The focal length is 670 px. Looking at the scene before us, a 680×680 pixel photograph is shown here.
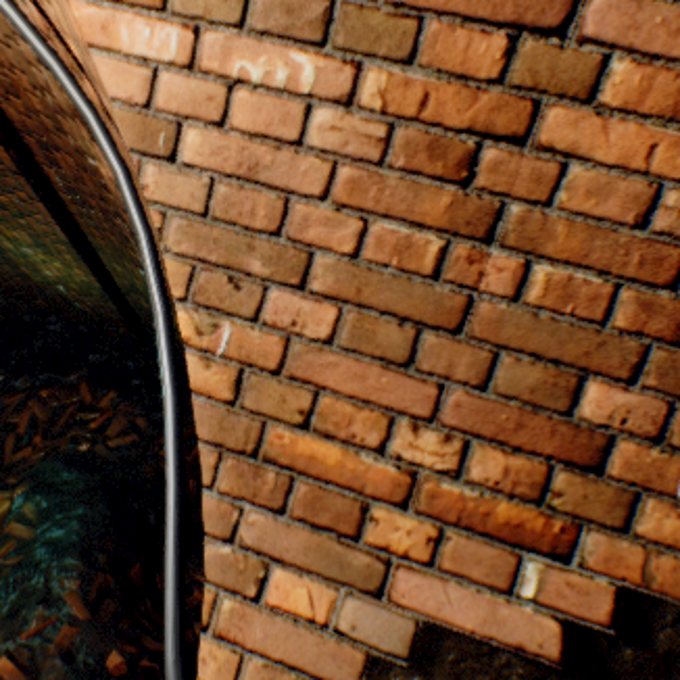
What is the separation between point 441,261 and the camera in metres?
1.31

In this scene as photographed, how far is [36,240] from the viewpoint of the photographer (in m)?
4.40

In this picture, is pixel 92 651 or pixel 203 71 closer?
pixel 203 71

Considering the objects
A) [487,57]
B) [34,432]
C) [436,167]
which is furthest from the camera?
[34,432]

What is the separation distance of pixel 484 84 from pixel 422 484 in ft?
2.55

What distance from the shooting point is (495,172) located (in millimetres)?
1238

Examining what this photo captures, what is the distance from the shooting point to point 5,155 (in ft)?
10.4

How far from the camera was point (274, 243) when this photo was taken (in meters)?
1.32

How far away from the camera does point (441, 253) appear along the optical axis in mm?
1304

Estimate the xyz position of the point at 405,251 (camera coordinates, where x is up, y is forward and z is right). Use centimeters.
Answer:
(18, 131, 12)

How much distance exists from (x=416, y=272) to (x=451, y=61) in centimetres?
39

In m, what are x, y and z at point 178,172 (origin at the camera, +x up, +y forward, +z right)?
(0.34, 1.29, -0.33)

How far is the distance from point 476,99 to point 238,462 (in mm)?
853

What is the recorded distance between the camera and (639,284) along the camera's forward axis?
1296 millimetres

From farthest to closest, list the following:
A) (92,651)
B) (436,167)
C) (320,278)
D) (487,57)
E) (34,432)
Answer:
(34,432) > (92,651) > (320,278) > (436,167) > (487,57)

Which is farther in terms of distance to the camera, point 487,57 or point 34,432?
point 34,432

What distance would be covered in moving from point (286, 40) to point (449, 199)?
420 millimetres

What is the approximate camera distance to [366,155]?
49.1 inches

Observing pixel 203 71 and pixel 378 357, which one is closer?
pixel 203 71

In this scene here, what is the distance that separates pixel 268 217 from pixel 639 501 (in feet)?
2.88

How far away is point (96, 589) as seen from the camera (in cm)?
447

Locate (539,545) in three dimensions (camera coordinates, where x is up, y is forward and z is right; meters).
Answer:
(-0.38, 1.43, 0.37)

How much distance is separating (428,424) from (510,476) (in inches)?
7.1
